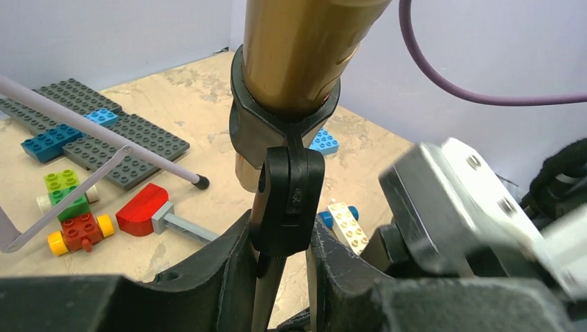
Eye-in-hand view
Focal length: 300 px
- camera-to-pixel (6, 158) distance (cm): 42.4
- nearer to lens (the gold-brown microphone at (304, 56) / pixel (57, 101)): gold-brown microphone at (304, 56)
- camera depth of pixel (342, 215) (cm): 44.0
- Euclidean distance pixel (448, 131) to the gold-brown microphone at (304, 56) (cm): 67.0
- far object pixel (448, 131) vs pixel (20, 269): pixel (448, 131)
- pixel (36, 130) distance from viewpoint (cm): 44.7
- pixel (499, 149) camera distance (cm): 62.4
